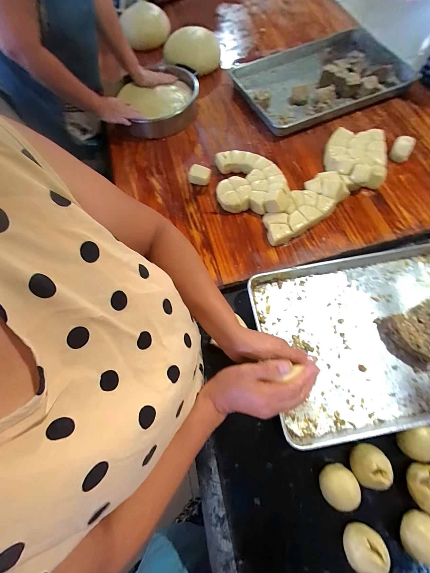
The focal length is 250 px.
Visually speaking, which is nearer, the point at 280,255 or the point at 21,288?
the point at 21,288

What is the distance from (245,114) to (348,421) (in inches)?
39.87

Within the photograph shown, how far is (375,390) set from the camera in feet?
1.91

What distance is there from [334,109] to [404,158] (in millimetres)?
305

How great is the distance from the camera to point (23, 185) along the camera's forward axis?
18.6 centimetres

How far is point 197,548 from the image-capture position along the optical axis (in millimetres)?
753

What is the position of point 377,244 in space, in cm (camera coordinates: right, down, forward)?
(46.2, -11.8, 70.4)

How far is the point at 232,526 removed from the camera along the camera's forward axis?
52.3 centimetres

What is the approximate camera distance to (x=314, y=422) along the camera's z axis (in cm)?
55.6

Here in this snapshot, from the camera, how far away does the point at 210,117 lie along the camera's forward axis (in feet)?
3.12

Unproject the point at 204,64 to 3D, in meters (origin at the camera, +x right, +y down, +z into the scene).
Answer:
(-0.051, -1.105, 1.232)

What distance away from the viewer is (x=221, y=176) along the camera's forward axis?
839mm

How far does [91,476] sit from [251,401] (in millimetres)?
196

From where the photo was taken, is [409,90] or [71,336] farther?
[409,90]

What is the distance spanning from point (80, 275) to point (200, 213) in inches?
23.32

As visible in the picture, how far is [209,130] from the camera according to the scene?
0.93 m

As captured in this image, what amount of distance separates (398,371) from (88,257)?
70.9cm

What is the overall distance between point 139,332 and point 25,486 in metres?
0.14

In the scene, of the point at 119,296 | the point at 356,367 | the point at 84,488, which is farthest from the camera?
the point at 356,367

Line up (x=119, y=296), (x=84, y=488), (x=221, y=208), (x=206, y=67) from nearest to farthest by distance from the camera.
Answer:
(x=84, y=488)
(x=119, y=296)
(x=221, y=208)
(x=206, y=67)

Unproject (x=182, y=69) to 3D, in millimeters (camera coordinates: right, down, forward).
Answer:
(-124, -820, 935)

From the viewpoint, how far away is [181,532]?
30.80 inches

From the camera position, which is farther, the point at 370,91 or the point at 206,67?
the point at 206,67
